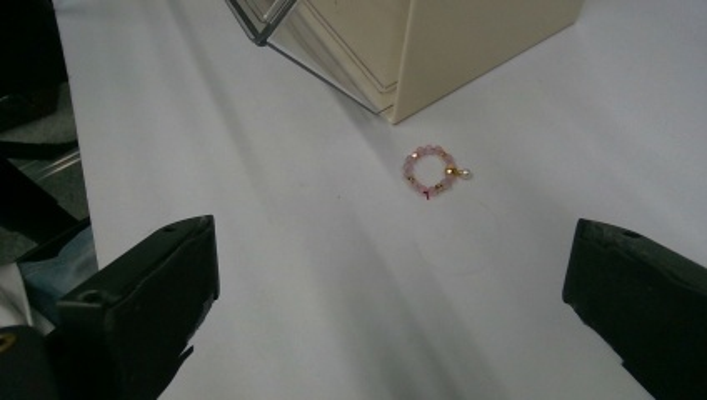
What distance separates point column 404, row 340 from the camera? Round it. About 15 cm
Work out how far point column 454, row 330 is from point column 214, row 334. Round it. About 11 cm
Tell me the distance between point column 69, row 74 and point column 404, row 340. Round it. About 32 cm
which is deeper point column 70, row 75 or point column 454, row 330 Point column 70, row 75
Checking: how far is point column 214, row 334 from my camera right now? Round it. About 17 cm
